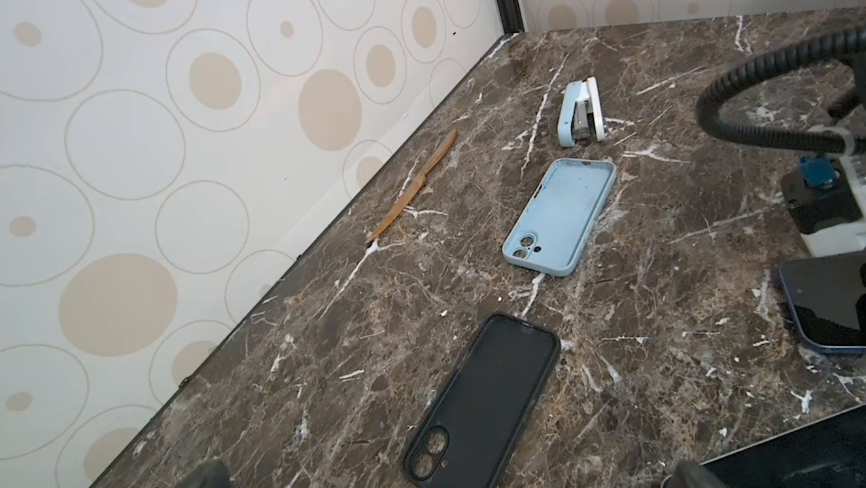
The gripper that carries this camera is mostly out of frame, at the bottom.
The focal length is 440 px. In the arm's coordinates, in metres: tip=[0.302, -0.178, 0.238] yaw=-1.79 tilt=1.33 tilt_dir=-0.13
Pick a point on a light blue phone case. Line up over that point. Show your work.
Light blue phone case: pixel (544, 244)
Spot straight below the gripper: below the image
Error right in the image: about 0.022 m
Error up in the image: about 0.285 m
Image right, in the arm's axes = (cos(yaw), sin(yaw)) = (cos(-1.79), sin(-1.79)) = (-0.217, -0.976)
Image up, in the arm's axes = (-sin(yaw), cos(yaw)) = (0.976, -0.217)
Move = error right * image right + error up * image up = 0.022 * (-0.217, -0.976) + 0.285 * (0.976, -0.217) = (0.273, -0.083) m
New position = tip + move = (0.302, -0.178) + (0.273, -0.083) = (0.575, -0.261) m
Length of the move = sqrt(0.273^2 + (-0.083)^2) = 0.285 m
Already lined up (within 0.02 m)? 0.285 >= 0.02, so no
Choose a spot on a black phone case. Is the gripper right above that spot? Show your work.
Black phone case: pixel (483, 405)
Spot straight below the gripper: below the image
Error right in the image: about -0.054 m
Error up in the image: about 0.141 m
Image right, in the arm's axes = (cos(yaw), sin(yaw)) = (cos(-1.79), sin(-1.79)) = (-0.217, -0.976)
Image up, in the arm's axes = (-sin(yaw), cos(yaw)) = (0.976, -0.217)
Move = error right * image right + error up * image up = -0.054 * (-0.217, -0.976) + 0.141 * (0.976, -0.217) = (0.149, 0.022) m
New position = tip + move = (0.302, -0.178) + (0.149, 0.022) = (0.451, -0.156) m
Length of the move = sqrt(0.149^2 + 0.022^2) = 0.151 m
Lined up (within 0.02 m)? 0.151 >= 0.02, so no
